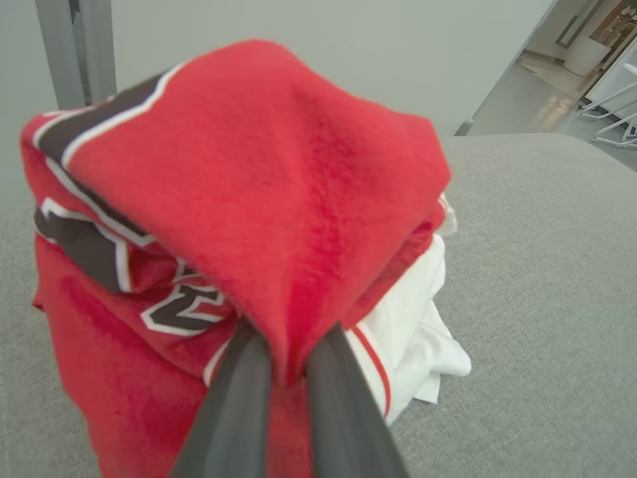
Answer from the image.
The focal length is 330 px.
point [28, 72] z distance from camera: 35.8 centimetres
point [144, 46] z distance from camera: 41.8 centimetres
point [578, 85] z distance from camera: 363.9 centimetres
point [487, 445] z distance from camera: 19.0 centimetres
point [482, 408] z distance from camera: 20.5 centimetres
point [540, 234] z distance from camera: 38.1 centimetres
